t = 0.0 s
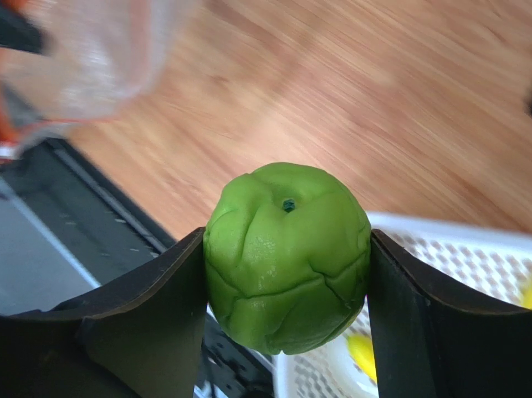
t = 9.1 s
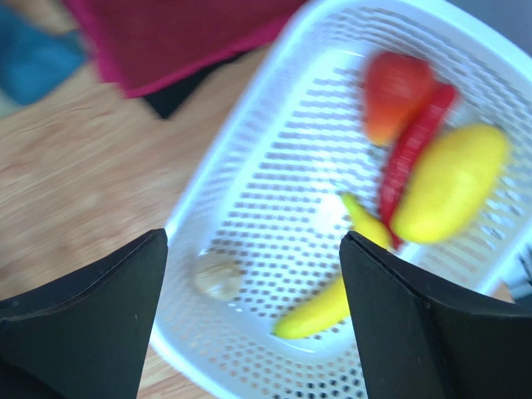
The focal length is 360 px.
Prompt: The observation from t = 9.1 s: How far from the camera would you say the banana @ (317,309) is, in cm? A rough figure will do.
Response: Somewhere near 36 centimeters.

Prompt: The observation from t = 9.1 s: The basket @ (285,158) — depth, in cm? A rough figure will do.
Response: Somewhere near 36 centimeters.

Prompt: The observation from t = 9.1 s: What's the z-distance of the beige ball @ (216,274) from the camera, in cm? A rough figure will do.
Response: Its depth is about 34 centimeters.

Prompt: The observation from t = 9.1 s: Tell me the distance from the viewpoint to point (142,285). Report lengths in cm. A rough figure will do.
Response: Close to 12 centimeters.

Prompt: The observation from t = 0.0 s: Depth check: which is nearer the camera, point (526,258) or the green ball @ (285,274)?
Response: The green ball @ (285,274) is the nearer one.

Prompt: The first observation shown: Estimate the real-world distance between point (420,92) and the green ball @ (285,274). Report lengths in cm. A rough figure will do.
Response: I get 26 centimeters.

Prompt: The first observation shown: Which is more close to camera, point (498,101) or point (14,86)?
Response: Point (498,101) is nearer.

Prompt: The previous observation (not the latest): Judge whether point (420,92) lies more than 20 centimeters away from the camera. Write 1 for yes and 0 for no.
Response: 1

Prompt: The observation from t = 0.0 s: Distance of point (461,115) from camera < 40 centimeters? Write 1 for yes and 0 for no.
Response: 1

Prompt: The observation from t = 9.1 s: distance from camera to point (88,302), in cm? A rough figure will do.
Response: 8 centimeters or so.

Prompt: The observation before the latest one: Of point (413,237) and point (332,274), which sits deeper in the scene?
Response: The farther one is point (413,237).

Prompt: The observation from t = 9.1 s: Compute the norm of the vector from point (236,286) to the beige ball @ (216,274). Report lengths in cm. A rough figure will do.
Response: Close to 2 centimeters.

